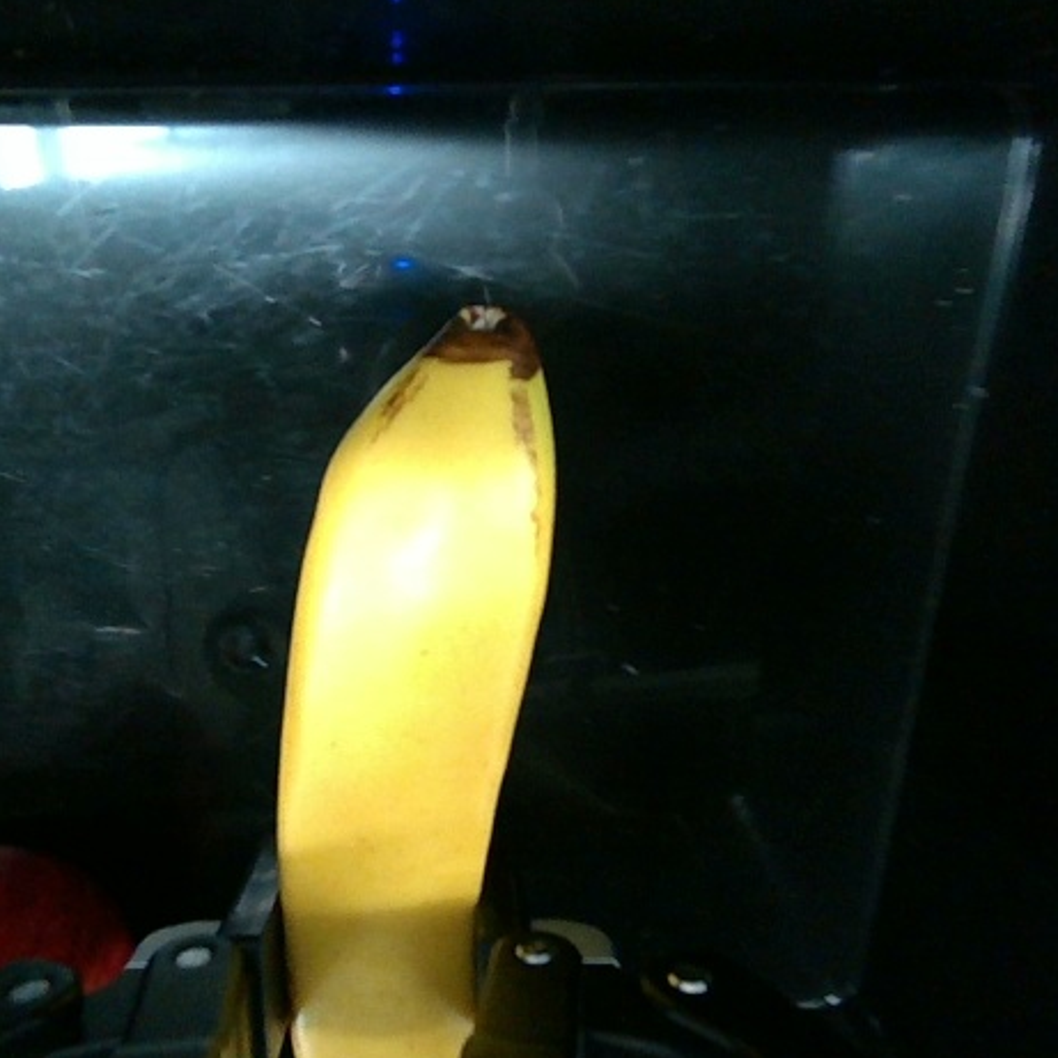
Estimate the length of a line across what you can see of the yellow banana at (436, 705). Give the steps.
Actual size ≈ 3.2 cm
Edge pixels: (287, 681), (518, 719)
Apparent size = √((518 − 287)² + (719 − 681)²) = 234 px
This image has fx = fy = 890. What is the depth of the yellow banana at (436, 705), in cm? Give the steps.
Distance from the camera = focal length × actual size ÷ apparent size = 890 × 3.2 ÷ 234 = 12.2 cm
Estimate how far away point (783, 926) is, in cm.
22.3
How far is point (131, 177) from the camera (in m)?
0.157
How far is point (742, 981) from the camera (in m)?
0.109
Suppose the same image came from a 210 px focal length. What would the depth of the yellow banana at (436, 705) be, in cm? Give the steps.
Distance from the camera = focal length × actual size ÷ apparent size = 210 × 3.2 ÷ 234 = 2.9 cm
